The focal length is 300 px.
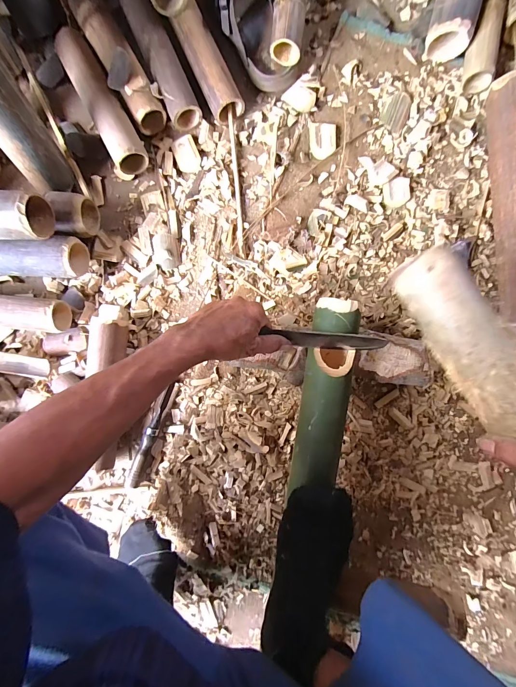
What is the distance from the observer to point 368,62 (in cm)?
52.6

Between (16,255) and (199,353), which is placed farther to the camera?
(16,255)

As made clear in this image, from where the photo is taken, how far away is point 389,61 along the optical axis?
52.4 centimetres

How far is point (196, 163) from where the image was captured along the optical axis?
1.770ft

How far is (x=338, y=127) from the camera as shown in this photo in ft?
1.73

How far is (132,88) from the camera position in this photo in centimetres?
49.0

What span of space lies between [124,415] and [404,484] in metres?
0.48

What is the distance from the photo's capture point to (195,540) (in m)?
0.51

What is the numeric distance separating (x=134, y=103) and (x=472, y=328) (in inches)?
23.39

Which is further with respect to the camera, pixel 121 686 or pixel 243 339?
pixel 243 339

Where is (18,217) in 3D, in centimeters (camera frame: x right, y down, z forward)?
(-32.7, -17.1, 41.6)

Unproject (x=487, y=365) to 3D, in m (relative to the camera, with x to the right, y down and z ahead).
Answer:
(0.221, 0.021, 0.294)

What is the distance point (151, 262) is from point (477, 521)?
71.7 centimetres

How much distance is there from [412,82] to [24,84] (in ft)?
2.25

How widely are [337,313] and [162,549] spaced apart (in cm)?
47.8

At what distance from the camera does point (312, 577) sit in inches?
14.10

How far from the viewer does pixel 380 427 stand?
1.741 feet

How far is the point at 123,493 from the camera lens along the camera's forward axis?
538mm

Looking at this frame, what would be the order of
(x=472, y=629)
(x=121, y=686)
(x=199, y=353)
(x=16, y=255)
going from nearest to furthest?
(x=121, y=686), (x=199, y=353), (x=16, y=255), (x=472, y=629)

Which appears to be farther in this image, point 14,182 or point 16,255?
point 14,182

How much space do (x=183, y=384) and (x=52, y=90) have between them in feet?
1.88

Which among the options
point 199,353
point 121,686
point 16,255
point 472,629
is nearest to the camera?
point 121,686

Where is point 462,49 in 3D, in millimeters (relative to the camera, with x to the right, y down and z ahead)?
(331, -478, 494)
